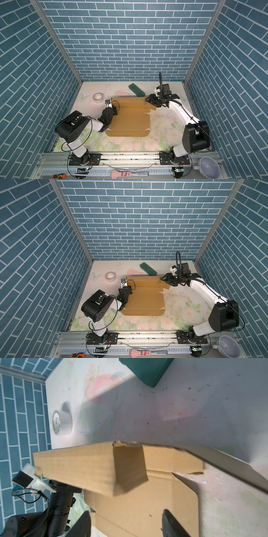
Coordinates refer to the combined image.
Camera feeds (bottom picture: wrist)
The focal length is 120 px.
1. can u tell if the flat cardboard at (135, 511) is left or right of gripper
right
2. Going 290 mm along the direction the fingers point: short of the flat cardboard at (135, 511) still? (Y/N)
N
